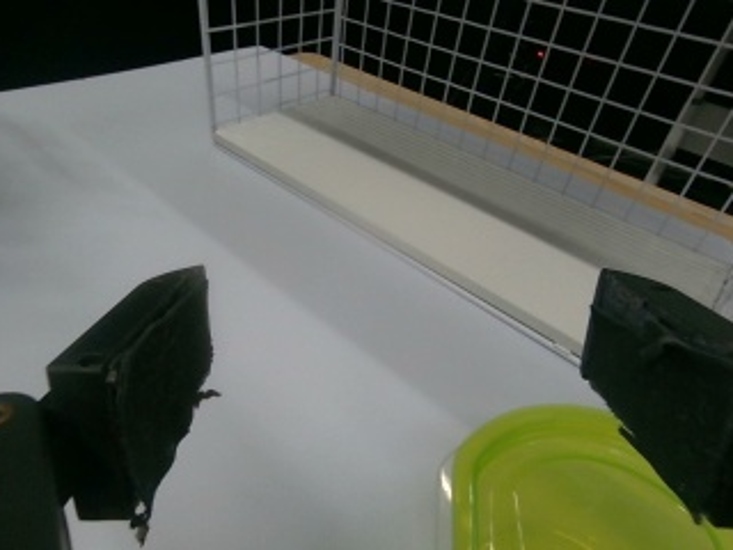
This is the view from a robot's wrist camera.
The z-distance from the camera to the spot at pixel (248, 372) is 10.1 inches.
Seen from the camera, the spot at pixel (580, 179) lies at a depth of 17.6 inches.
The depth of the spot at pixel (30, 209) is 13.4 inches.
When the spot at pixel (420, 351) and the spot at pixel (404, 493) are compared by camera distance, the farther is the spot at pixel (420, 351).
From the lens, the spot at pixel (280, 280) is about 12.4 inches away.
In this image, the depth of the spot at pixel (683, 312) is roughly 3.0 inches.
